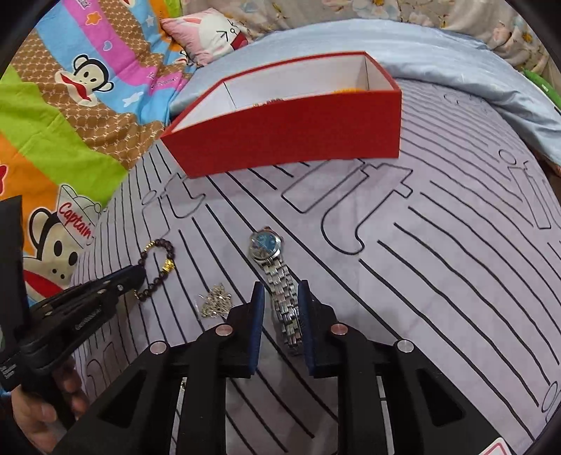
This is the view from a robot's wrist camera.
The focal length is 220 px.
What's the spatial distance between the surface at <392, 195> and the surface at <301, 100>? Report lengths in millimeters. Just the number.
98

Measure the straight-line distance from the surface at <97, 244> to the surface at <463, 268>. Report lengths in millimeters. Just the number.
421

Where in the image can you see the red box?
<288, 139>

